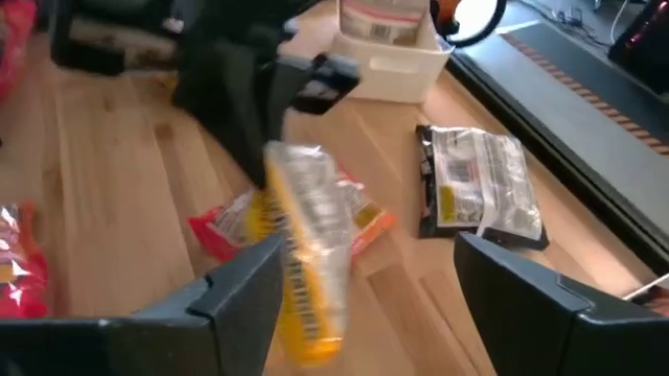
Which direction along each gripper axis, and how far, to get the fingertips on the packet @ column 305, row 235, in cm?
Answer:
left by 2.8 cm, then down by 2.5 cm, then forward by 5.4 cm
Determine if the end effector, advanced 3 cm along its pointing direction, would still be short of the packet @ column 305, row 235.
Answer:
yes
